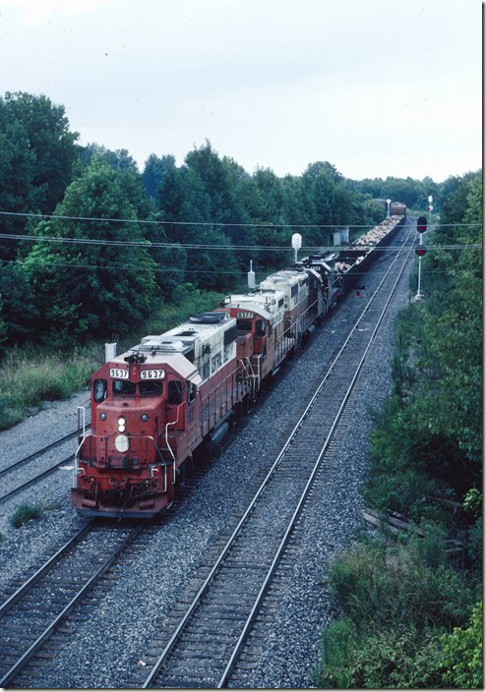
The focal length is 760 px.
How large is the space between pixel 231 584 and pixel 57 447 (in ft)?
34.4

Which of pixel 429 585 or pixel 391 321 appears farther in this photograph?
pixel 391 321

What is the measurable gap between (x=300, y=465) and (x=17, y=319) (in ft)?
59.7

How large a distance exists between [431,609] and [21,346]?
87.4ft

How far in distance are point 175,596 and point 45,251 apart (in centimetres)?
2585

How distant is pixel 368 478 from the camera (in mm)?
20078

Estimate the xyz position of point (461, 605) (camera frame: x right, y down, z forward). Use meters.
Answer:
(3.63, 4.32, 12.59)

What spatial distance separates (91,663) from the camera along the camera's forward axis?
37.9 feet

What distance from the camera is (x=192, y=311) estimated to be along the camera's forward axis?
1738 inches

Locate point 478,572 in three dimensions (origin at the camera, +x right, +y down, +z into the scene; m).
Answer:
(4.67, 4.50, 15.04)

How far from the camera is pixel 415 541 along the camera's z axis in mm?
14797

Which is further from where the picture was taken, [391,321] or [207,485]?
[391,321]

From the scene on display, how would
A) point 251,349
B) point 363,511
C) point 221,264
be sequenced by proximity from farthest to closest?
point 221,264, point 251,349, point 363,511

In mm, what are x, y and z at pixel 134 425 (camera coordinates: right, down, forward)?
(-2345, 1708, 16359)

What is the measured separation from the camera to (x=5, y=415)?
25750 mm

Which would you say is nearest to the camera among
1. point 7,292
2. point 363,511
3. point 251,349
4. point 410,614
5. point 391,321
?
point 410,614

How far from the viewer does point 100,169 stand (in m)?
37.3

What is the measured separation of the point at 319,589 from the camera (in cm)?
1406

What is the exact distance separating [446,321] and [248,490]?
6.43 meters

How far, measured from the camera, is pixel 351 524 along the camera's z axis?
1697 cm

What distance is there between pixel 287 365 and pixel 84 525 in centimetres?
1849

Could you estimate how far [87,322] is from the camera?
36.0 metres

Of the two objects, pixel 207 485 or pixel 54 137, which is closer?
pixel 207 485
